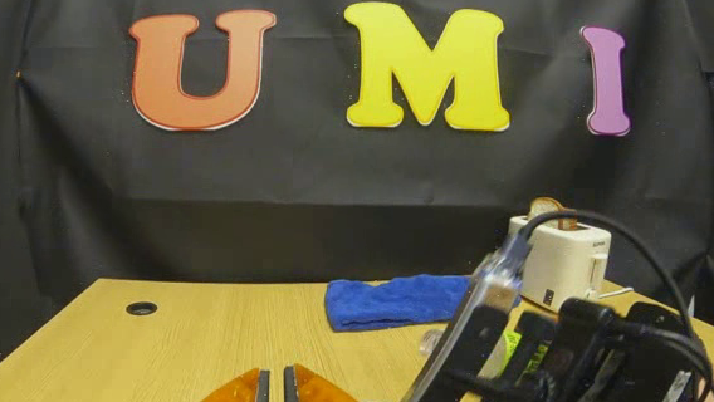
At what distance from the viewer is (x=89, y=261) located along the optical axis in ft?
2.289

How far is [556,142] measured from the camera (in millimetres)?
799

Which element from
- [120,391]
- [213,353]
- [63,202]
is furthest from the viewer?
[63,202]

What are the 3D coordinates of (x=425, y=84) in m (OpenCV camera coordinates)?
(0.146, -0.263, 0.775)

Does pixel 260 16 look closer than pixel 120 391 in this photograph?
No

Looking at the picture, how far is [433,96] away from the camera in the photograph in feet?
2.551

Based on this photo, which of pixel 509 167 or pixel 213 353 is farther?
pixel 509 167

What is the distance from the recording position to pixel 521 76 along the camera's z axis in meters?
0.789

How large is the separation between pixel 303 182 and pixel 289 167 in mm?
42

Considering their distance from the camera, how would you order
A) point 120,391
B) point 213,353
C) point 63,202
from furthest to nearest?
1. point 63,202
2. point 213,353
3. point 120,391

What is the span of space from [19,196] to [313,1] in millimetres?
785

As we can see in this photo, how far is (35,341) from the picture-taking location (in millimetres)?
382

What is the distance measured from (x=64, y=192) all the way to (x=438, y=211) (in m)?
0.772

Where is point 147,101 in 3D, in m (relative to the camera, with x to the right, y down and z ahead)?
(-0.408, -0.233, 0.700)

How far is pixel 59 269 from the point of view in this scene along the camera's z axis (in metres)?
0.678

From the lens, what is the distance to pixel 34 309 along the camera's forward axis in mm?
628

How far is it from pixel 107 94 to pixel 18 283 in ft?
1.632

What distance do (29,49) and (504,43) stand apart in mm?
1045

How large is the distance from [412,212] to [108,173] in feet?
2.003

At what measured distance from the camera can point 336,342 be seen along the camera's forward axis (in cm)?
53.6

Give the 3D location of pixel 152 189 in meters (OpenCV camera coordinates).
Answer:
(-0.392, -0.028, 0.704)

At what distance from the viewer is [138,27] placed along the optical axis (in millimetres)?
693
